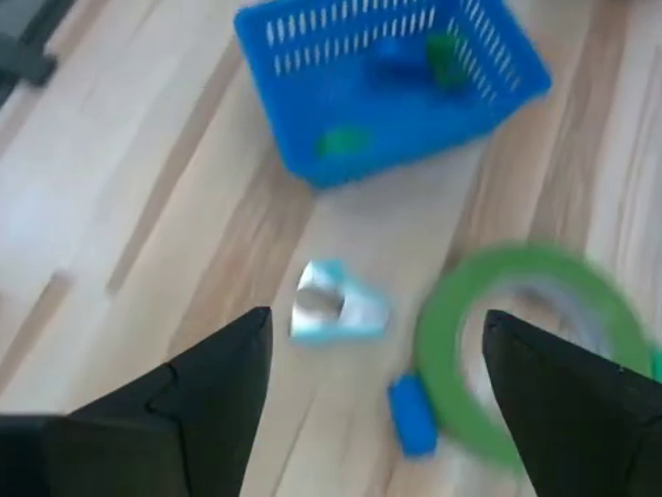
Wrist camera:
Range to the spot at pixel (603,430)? 2.5in.
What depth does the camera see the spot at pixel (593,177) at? 11.2in.
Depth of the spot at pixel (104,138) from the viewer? 12.0in.
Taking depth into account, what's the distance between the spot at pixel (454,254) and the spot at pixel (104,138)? 9.6in.
